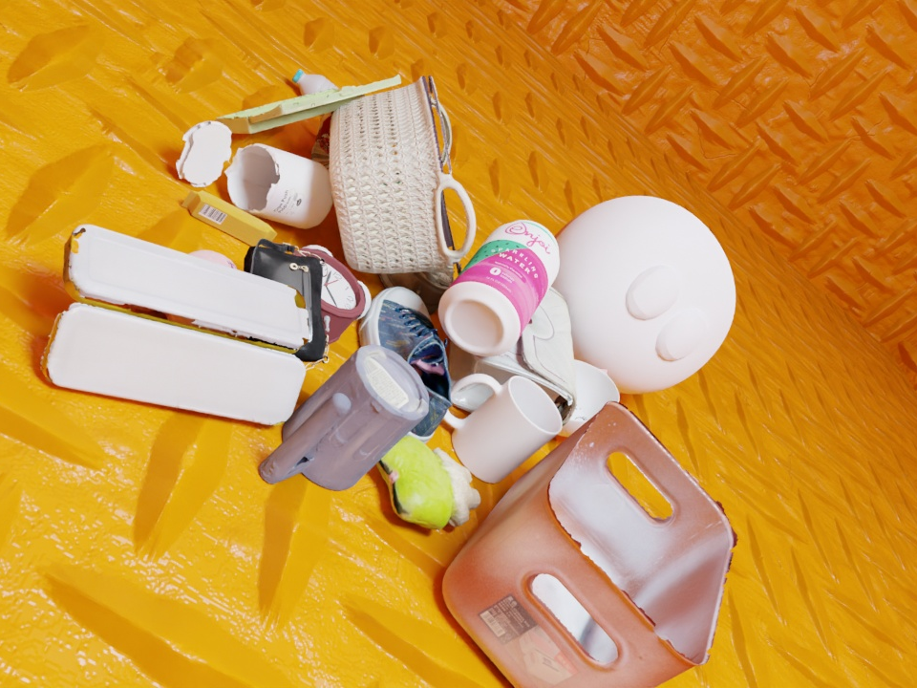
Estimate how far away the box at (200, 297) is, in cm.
68.7
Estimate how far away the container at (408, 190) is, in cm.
98.8
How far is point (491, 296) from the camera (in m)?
0.891
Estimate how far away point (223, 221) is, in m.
0.885
